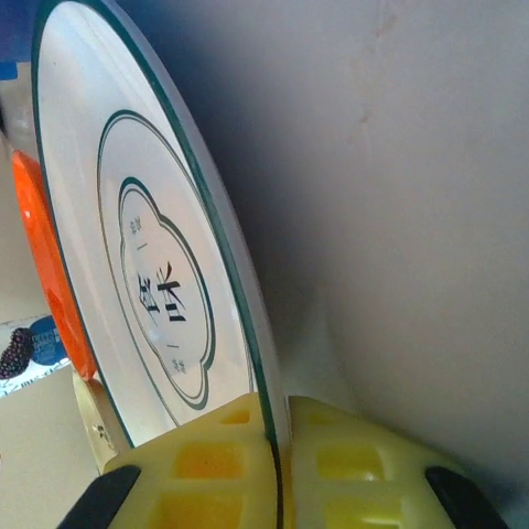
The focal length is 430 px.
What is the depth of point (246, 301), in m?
0.064
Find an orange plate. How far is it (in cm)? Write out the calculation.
Location: (27, 170)
Opposite edges: (19, 151), (82, 377)
Apparent size = sqrt((82 - 19)^2 + (377 - 151)^2) = 235 px
Actual size: about 14.8 cm
Depth = focal length * actual size / apparent size = 430 * 14.8 / 235 = 27.1 cm
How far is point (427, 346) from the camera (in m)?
0.064
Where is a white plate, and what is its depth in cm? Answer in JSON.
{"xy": [163, 283], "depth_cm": 13.6}
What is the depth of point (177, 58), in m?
0.101
